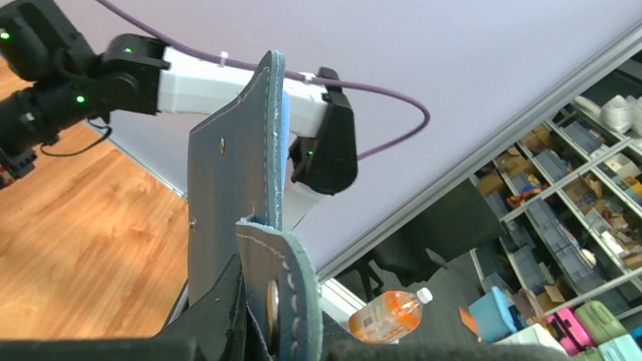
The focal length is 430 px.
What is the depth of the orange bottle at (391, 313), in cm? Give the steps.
True size ≈ 9.6 cm
Edges: (380, 296), (405, 334)
Apparent size = √((405 − 380)² + (334 − 296)²) = 45 px
Depth = focal length × true size / apparent size = 430 × 9.6 / 45 = 91.7 cm
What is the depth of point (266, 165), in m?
0.115
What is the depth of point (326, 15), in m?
0.754
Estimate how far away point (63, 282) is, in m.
0.612
